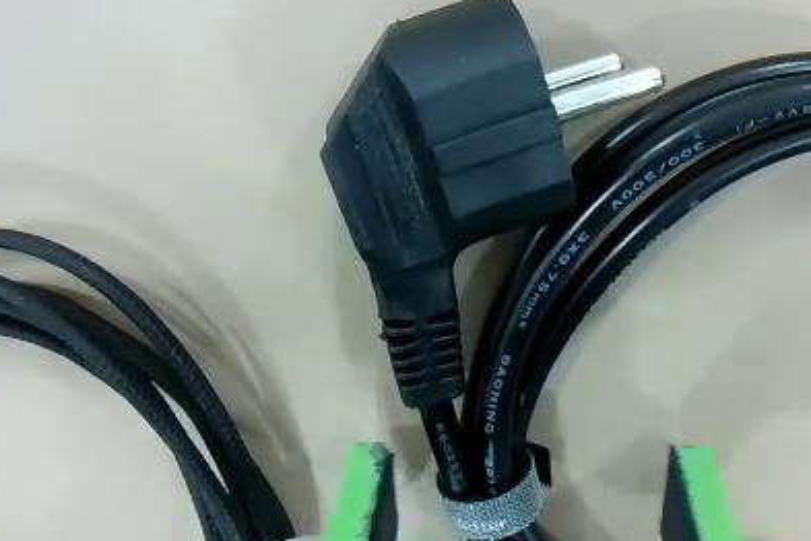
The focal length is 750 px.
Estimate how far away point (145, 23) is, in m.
0.131
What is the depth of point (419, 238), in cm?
11.5
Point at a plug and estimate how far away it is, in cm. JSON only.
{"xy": [444, 149], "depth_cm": 10.4}
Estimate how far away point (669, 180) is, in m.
0.127
